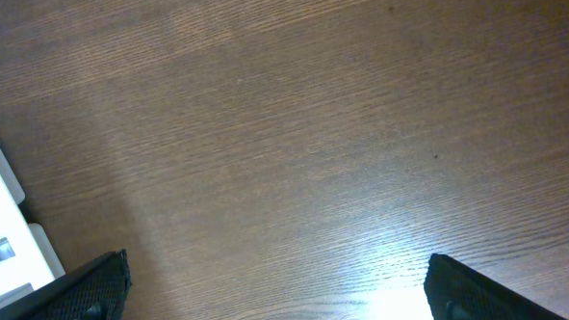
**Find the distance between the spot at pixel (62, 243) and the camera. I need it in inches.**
about 11.4 inches

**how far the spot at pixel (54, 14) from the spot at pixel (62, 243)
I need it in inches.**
about 8.3 inches

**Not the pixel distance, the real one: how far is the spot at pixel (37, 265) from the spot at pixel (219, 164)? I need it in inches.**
about 6.7 inches

